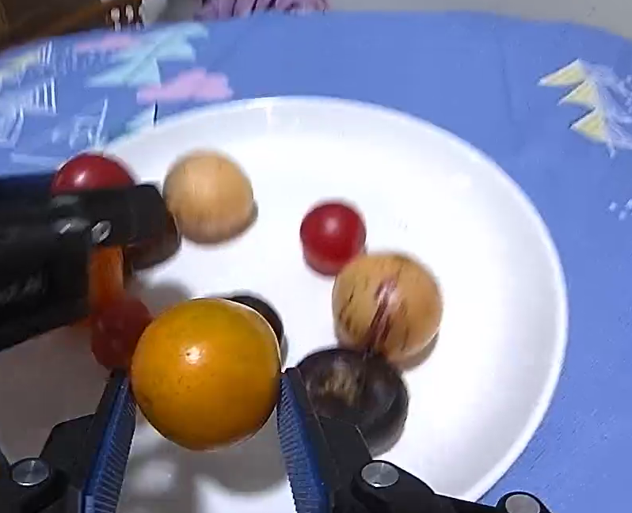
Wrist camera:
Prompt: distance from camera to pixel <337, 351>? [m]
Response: Close to 0.173 m.

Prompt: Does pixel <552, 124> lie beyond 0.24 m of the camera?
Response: yes

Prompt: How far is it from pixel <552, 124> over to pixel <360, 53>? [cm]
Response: They're about 17.8 cm apart.

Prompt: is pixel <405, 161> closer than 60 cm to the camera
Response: yes

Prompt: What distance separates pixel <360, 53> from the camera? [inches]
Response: 16.0 in or so.

